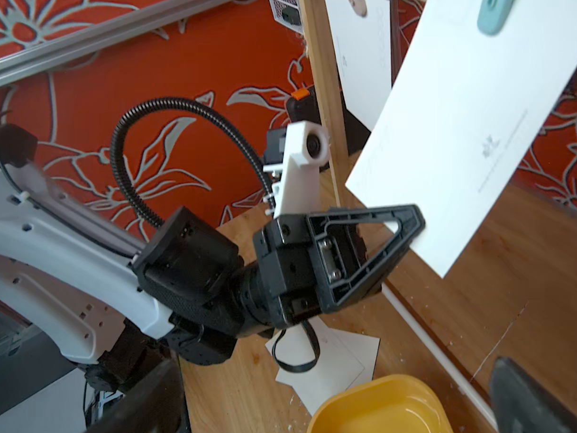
Which of the spot at pixel (116, 20) and the spot at pixel (553, 281) is at the front, depth-wise?
Between the spot at pixel (116, 20) and the spot at pixel (553, 281), the one closer to the camera is the spot at pixel (553, 281).
How far is it from the spot at pixel (553, 281) over to the spot at pixel (9, 379)?
A string stretched from the spot at pixel (553, 281) to the spot at pixel (9, 379) would measure 976 mm.
Going by depth from the camera, is the spot at pixel (286, 252) the nearer one relative to the spot at pixel (79, 301)?
yes
